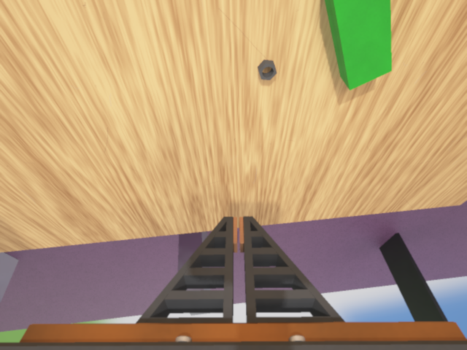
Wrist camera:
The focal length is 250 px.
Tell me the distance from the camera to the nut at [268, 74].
19.8 centimetres.
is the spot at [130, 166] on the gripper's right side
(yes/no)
No.
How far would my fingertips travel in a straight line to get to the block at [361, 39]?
14.6 centimetres.
